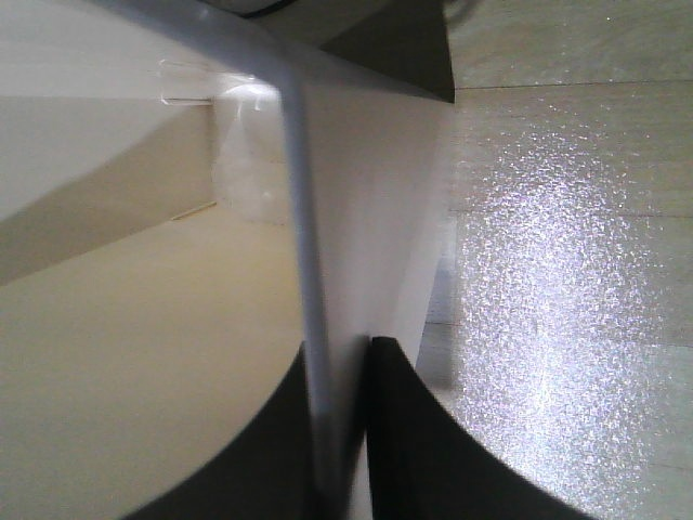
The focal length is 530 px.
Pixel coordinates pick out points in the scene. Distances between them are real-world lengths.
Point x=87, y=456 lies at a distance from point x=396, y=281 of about 0.150 metres.
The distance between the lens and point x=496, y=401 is 0.590 metres.
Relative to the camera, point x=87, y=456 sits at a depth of 0.223 metres.
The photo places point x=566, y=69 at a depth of 0.553 metres.
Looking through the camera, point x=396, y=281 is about 0.185 metres away.
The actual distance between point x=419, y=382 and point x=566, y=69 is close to 0.543 metres.
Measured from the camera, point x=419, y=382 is 0.096 metres away.
